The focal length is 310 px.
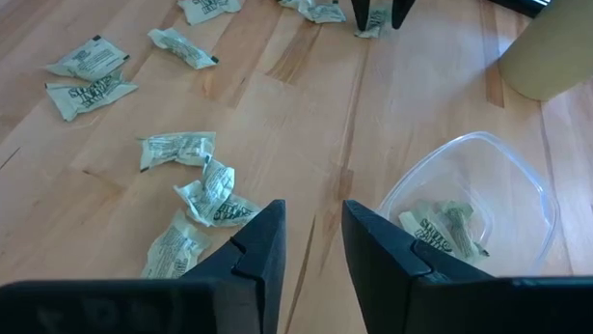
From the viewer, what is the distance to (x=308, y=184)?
0.811 ft

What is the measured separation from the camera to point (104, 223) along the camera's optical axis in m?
0.200

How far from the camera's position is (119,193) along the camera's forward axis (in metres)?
0.210

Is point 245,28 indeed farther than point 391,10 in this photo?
No

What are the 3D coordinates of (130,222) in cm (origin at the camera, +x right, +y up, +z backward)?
(-10.9, -3.6, -20.4)

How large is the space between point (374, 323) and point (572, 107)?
438 mm

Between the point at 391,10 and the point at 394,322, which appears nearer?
the point at 394,322

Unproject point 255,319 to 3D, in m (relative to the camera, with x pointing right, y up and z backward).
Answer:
(-0.007, -0.025, -0.052)

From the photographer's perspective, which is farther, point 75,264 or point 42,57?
point 42,57

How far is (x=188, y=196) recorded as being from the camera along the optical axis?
204 millimetres

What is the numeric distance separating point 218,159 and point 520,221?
26.5cm

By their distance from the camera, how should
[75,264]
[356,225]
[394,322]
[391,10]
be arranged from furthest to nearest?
1. [391,10]
2. [75,264]
3. [356,225]
4. [394,322]

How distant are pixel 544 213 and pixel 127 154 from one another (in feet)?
1.177

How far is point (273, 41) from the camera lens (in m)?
0.308

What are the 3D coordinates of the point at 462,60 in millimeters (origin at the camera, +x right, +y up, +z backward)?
(193, 124, -366)

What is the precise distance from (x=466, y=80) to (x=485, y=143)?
0.125 m

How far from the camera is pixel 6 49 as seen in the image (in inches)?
9.27

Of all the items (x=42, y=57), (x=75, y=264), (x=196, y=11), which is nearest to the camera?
(x=75, y=264)

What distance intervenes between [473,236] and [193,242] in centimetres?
21.8

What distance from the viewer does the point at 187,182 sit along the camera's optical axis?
0.736ft

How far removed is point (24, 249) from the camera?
0.600ft

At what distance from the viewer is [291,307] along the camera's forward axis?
20.5 centimetres

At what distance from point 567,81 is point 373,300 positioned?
1.278 feet
